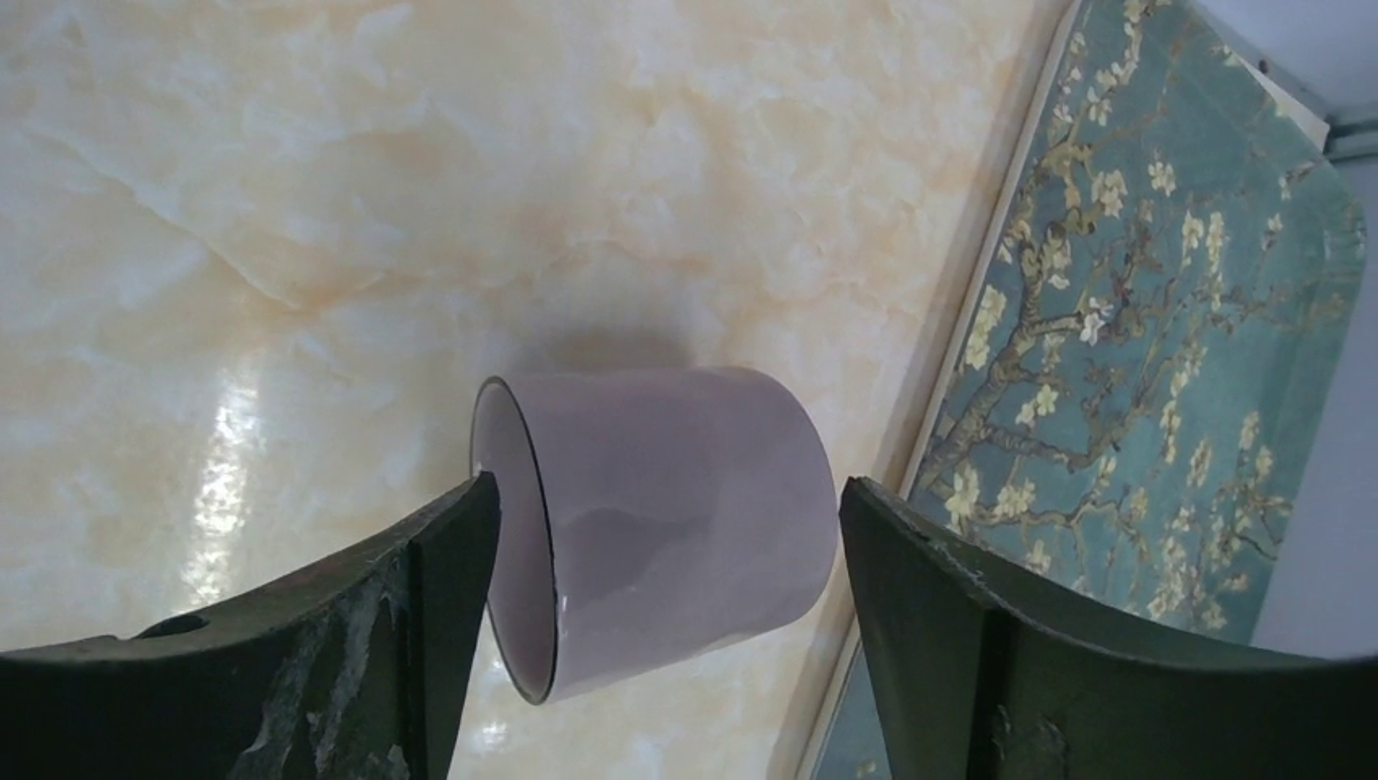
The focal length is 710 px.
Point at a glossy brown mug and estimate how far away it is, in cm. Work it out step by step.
Position in the image: (657, 463)
Endpoints: (640, 370), (675, 660)
Size in the image = sqrt((675 - 640)^2 + (660 - 370)^2) = 292 px
True size ≈ 7.7 cm
Depth = focal length * true size / size in the image = 710 * 7.7 / 292 = 18.7 cm
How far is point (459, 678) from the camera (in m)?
0.12
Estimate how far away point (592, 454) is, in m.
0.16
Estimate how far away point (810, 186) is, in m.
0.28
